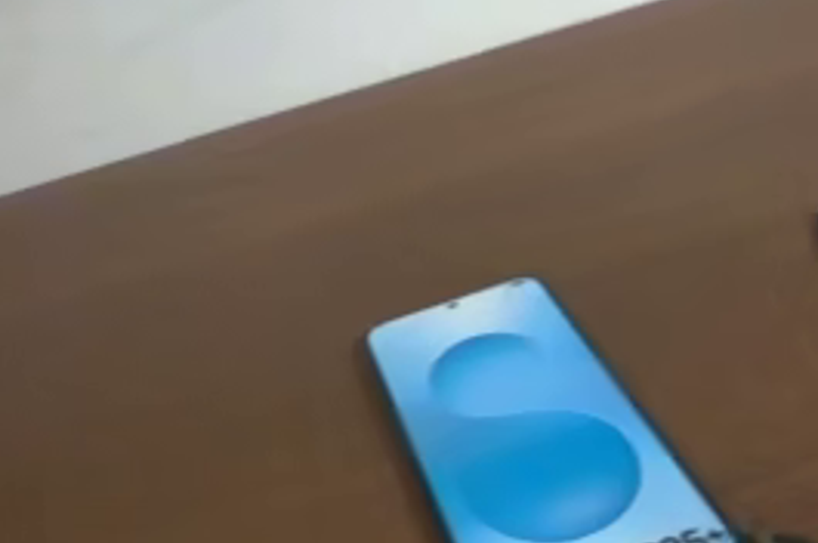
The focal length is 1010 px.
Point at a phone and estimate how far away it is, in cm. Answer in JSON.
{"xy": [581, 519], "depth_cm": 30.0}
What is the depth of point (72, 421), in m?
0.41
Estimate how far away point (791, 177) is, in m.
0.44
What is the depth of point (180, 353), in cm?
44.0
